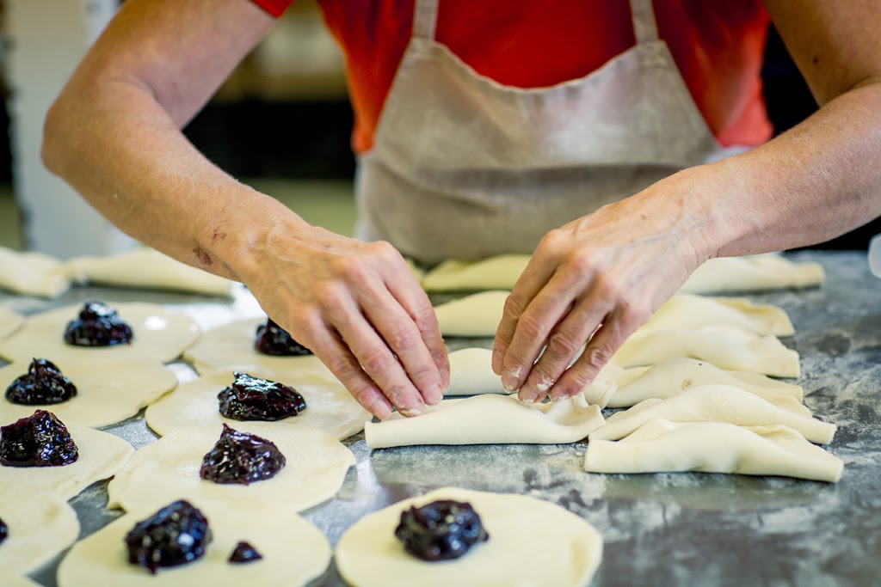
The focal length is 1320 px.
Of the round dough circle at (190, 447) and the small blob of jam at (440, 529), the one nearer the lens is the small blob of jam.
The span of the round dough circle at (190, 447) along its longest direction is 144 mm.
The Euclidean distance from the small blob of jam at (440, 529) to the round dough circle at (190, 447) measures 196 mm.
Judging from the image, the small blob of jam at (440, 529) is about 45 mm long.
